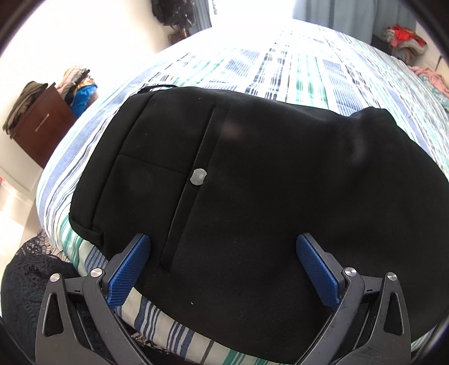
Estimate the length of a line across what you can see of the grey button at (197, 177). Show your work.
Actual span ≈ 1.2 cm
Opposite edges: (194, 185), (202, 168)
Span in the image = √((202 - 194)² + (185 - 168)²) = 19 px
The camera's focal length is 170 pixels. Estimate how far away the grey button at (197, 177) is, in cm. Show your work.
Distance = focal length × actual span / span in the image = 170 × 1.2 / 19 = 10.7 cm
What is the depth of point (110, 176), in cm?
11.2
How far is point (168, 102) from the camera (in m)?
0.130
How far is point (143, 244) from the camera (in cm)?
9.0
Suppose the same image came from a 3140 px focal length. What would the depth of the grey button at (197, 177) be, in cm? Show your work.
Distance = focal length × actual span / span in the image = 3140 × 1.2 / 19 = 198.3 cm
